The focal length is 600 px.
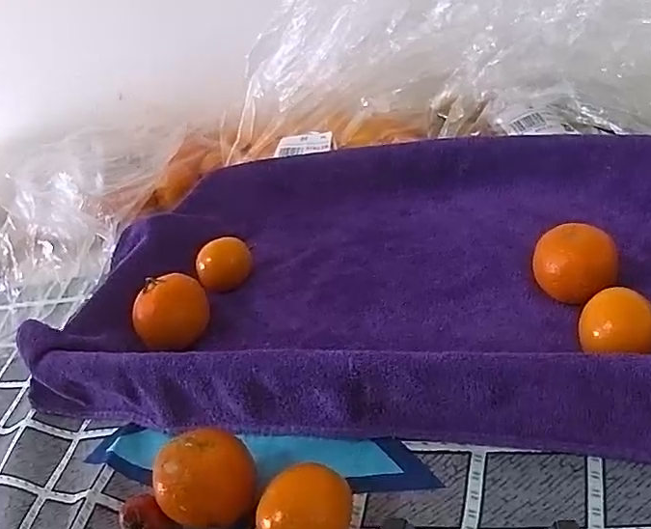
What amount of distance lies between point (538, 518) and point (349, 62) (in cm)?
39.2

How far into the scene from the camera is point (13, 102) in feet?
2.128

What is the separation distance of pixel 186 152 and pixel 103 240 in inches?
4.43

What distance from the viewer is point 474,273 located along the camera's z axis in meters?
0.294

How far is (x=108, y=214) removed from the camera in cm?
44.4

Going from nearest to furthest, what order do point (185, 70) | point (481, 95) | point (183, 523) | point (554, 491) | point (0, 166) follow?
point (554, 491), point (183, 523), point (481, 95), point (185, 70), point (0, 166)

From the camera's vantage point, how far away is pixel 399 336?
10.64 inches

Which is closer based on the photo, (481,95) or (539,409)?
(539,409)

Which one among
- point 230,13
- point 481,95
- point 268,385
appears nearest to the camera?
point 268,385

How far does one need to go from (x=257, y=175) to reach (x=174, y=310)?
0.151 metres

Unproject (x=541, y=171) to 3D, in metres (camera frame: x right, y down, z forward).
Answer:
(0.129, -0.061, 0.347)

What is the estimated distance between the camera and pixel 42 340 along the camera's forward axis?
296 millimetres

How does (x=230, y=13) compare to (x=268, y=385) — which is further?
(x=230, y=13)

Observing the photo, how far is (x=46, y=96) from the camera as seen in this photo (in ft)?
2.069

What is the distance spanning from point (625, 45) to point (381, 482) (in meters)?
0.352

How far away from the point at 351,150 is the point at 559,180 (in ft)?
0.460

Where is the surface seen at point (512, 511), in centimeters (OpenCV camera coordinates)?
(6.1, 8.3, 18.1)

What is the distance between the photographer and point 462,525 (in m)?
0.182

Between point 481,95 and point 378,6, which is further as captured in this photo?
point 378,6

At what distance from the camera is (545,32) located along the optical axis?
0.400 m

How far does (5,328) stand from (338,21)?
348 millimetres

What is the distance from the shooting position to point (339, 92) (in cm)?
47.5

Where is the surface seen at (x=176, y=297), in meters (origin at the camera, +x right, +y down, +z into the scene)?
(-0.078, 0.015, 0.306)
